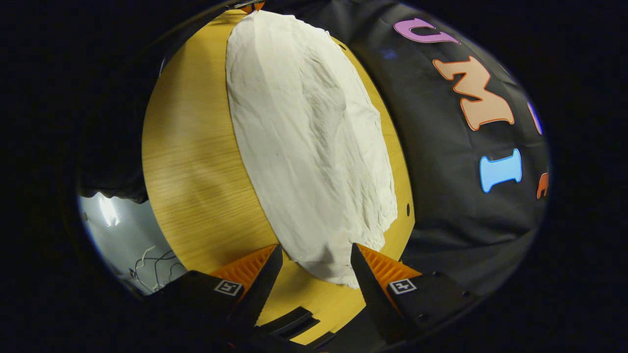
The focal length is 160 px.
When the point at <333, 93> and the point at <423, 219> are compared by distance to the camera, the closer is the point at <333, 93>.
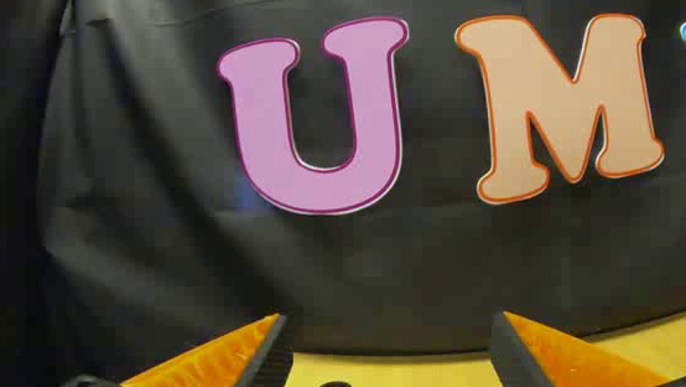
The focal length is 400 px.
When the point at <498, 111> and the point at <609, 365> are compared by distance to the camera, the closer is the point at <609, 365>.
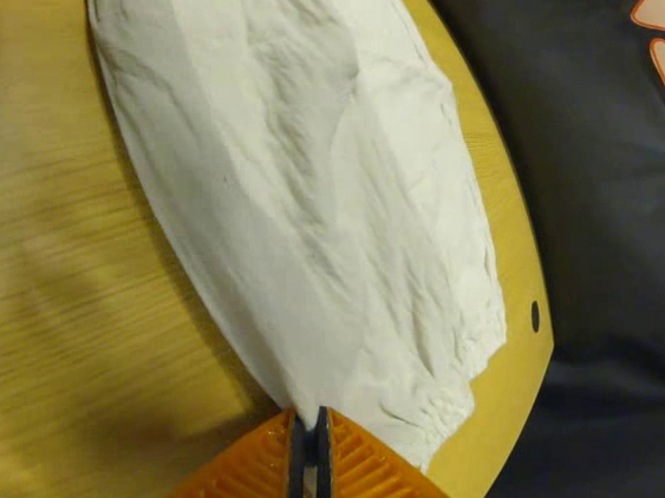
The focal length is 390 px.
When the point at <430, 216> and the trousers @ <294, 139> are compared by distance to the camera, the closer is the trousers @ <294, 139>.
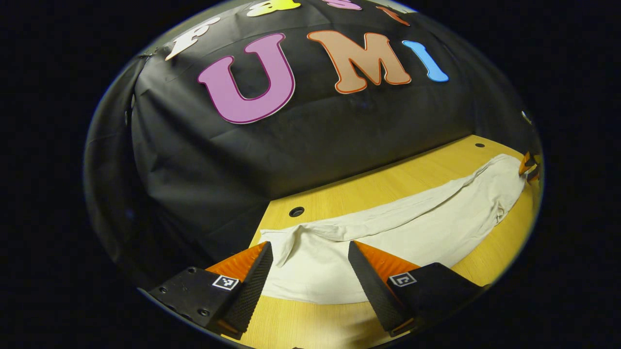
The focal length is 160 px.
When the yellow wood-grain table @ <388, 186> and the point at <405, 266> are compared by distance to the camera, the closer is the point at <405, 266>.
